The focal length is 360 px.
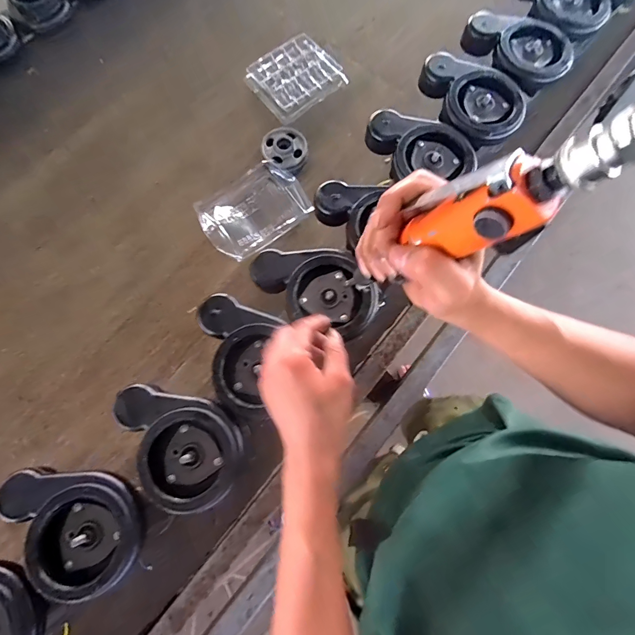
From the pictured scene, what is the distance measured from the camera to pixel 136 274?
0.671 meters

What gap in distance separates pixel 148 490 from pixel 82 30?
3.244ft

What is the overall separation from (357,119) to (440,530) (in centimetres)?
74.0

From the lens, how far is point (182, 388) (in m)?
0.587

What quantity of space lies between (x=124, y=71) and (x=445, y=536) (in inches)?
40.10

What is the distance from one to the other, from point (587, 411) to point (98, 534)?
20.70 inches

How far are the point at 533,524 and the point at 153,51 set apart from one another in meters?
1.049

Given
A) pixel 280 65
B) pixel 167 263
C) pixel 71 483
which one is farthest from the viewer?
pixel 280 65

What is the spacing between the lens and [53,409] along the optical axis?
601 mm

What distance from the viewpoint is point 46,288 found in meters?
0.628

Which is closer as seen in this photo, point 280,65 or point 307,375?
point 307,375

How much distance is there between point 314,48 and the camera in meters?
0.770

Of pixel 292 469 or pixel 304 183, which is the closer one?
pixel 292 469

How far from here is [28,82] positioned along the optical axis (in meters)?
0.782

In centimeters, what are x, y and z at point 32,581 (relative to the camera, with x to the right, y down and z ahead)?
(-29.5, 27.3, 37.5)

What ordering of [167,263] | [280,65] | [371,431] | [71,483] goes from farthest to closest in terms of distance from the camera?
[280,65] → [167,263] → [371,431] → [71,483]

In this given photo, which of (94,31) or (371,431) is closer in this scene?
(371,431)

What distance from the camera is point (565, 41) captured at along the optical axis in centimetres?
56.3

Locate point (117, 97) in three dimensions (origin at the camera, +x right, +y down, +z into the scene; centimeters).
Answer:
(-43.2, -47.6, 78.5)

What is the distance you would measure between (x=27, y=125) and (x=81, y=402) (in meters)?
0.600

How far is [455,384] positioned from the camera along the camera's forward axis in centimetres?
117.5

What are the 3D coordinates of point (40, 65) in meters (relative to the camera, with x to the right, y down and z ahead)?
(-0.601, -0.547, 0.787)

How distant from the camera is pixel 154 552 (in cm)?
56.6
